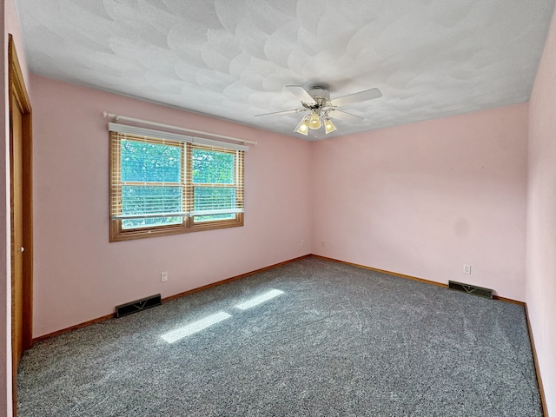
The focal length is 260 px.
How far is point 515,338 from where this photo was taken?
2.37 m

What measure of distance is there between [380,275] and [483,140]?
2339 millimetres

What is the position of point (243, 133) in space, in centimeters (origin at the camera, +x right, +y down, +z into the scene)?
(-53, -116, 398)

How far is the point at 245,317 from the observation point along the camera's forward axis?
278 cm

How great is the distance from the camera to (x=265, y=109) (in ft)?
10.6

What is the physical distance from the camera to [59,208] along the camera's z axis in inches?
95.6

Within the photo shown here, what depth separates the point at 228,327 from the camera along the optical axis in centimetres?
256

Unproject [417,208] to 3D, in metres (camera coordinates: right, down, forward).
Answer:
(2.12, -0.01, 3.90)

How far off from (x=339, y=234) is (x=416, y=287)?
1590mm

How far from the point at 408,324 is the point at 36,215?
145 inches

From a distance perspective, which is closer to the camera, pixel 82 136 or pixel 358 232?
pixel 82 136

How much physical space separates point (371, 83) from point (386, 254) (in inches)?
111

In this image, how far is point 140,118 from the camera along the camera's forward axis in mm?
2920

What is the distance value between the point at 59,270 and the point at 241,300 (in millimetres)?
1870

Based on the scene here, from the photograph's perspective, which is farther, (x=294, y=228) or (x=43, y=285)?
(x=294, y=228)

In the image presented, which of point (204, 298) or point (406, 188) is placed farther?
point (406, 188)

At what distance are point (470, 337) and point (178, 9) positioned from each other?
344 centimetres

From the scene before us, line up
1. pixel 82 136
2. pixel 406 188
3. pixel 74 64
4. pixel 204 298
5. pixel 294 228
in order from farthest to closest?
pixel 294 228 > pixel 406 188 > pixel 204 298 > pixel 82 136 > pixel 74 64

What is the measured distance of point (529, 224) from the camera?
9.03 ft

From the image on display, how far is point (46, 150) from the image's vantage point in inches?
92.4

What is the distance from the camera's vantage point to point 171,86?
253 cm

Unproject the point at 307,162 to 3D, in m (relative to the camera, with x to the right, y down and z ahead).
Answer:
(0.58, -0.91, 5.15)

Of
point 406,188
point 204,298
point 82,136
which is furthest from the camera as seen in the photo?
point 406,188
